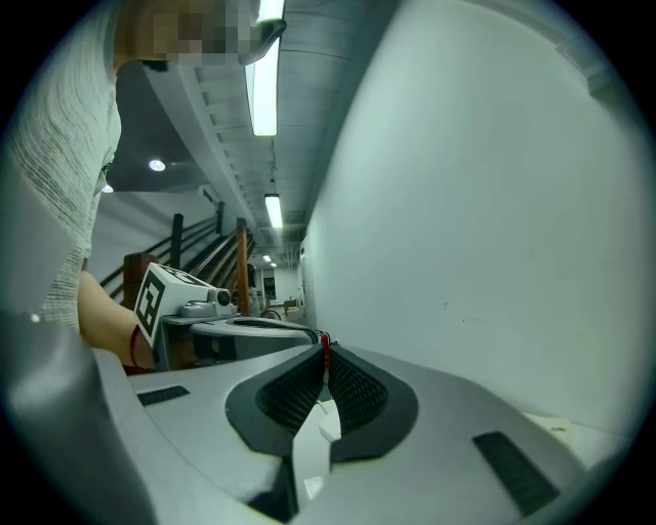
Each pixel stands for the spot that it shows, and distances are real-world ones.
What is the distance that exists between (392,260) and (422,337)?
311 millimetres

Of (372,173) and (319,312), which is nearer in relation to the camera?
(372,173)

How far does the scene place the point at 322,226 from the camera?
5.684 feet

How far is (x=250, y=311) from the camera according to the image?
227.4cm

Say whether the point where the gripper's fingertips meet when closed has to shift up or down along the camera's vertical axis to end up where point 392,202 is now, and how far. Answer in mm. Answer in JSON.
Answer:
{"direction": "up", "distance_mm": 295}

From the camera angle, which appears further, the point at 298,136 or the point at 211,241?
the point at 211,241

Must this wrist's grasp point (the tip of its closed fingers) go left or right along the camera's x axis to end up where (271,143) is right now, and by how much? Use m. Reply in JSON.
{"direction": "left", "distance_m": 0.591}

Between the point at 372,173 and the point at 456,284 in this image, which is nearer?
the point at 456,284

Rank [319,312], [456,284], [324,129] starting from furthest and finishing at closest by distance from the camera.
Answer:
[319,312] > [324,129] > [456,284]

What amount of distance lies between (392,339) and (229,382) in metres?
0.703

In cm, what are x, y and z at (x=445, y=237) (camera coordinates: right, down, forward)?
(31.9, -7.0, 35.8)

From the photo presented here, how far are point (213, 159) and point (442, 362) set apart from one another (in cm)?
212.7

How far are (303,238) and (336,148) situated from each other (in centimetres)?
231.1

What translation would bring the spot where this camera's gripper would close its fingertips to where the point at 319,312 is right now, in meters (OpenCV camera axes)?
(-0.117, 0.663, 2.084)

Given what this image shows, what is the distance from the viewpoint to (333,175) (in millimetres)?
1222

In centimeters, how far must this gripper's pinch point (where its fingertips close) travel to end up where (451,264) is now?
41.4

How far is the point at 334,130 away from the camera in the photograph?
1.078 m

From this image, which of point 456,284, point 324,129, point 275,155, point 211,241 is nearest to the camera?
point 456,284

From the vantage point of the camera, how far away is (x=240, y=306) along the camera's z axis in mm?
2161

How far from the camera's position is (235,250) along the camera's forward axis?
2130 mm

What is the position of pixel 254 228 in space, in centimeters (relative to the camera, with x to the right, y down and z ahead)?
(-145.9, -70.0, 287.7)

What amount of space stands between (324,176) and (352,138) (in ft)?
2.339

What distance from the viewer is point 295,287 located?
408.2 centimetres

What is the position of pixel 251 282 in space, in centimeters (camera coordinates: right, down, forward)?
(-155.8, 39.6, 296.2)

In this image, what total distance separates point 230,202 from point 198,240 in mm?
1713

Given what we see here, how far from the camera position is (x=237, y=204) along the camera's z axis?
6.599 ft

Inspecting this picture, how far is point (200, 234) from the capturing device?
2.853 meters
